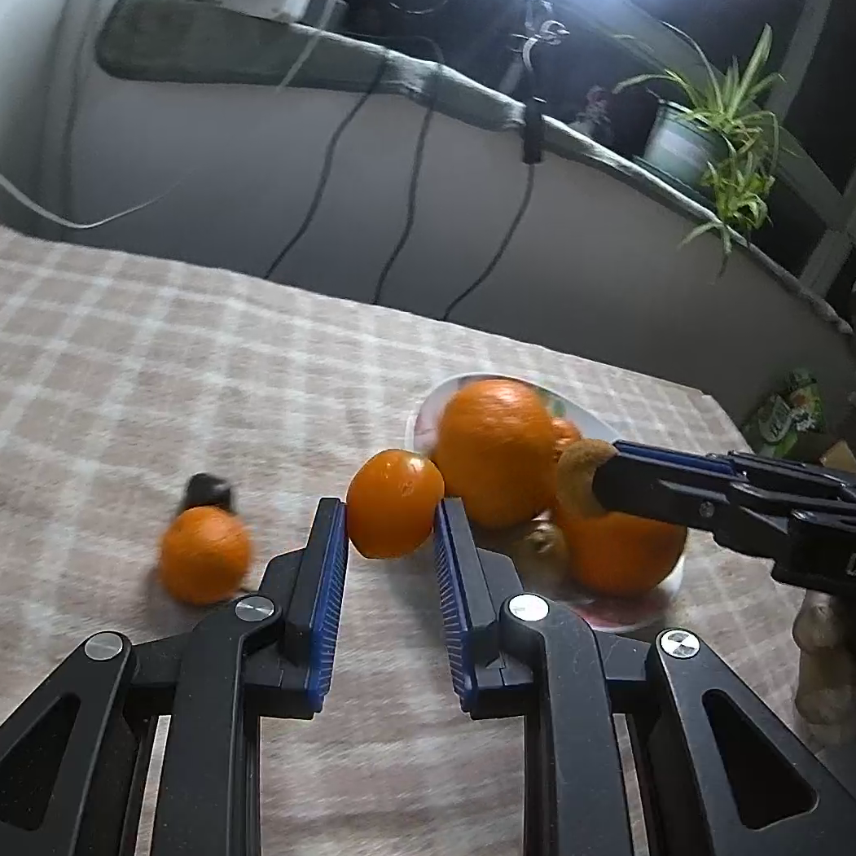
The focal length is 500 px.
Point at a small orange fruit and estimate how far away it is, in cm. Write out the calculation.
Pixel: (398, 488)
Endpoints: (372, 558), (410, 452)
Span in the image = √((410 − 372)² + (558 − 452)²) = 113 px
Physical span ≈ 2.9 cm
Depth = focal length × physical span ÷ span in the image = 500 × 2.9 ÷ 113 = 12.8 cm
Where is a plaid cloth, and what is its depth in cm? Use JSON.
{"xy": [18, 374], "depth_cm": 21.1}
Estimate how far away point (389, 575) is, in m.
0.21
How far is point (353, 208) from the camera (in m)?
0.48
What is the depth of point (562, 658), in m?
0.07
